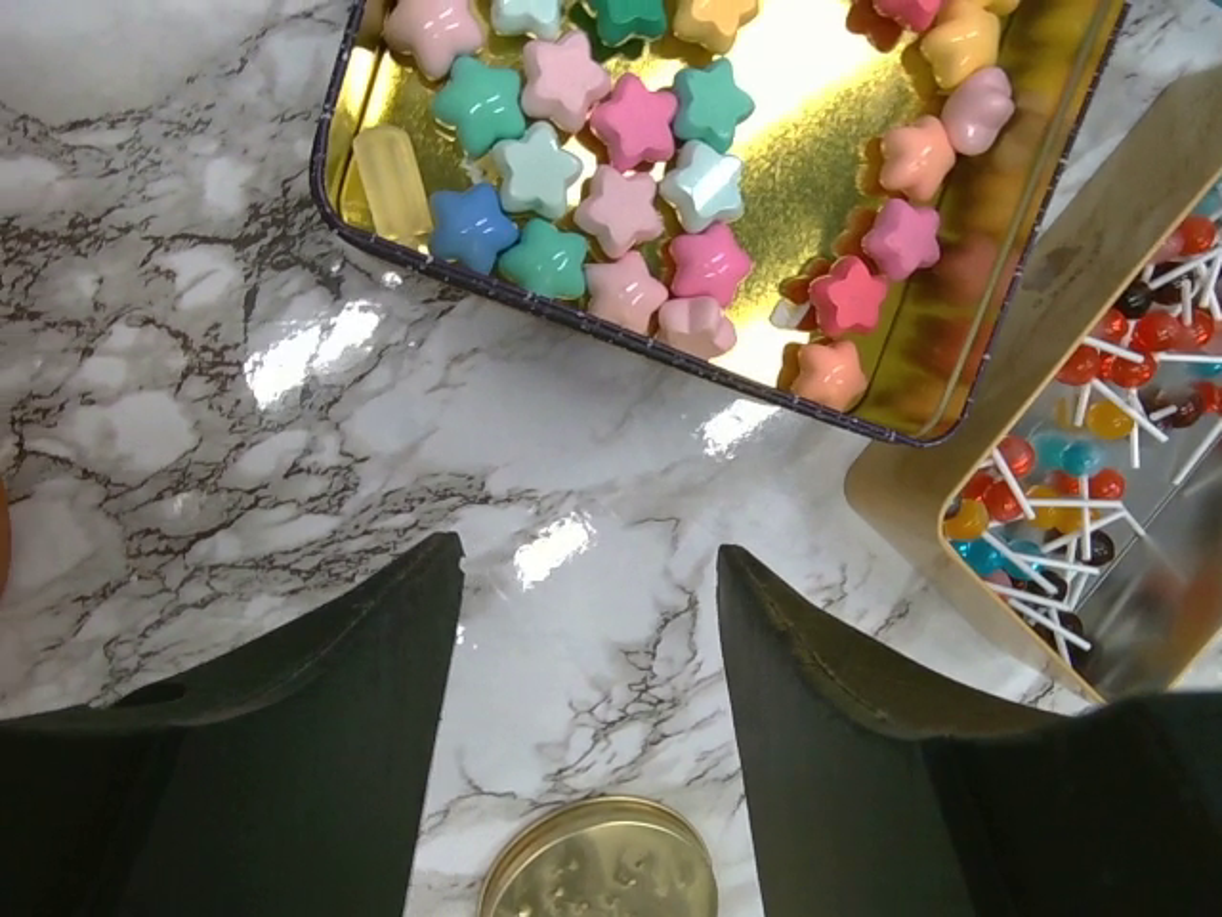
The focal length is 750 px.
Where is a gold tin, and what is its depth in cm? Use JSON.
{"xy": [613, 854], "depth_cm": 25.0}
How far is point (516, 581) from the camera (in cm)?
23.5
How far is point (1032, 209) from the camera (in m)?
0.194
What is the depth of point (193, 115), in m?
0.189
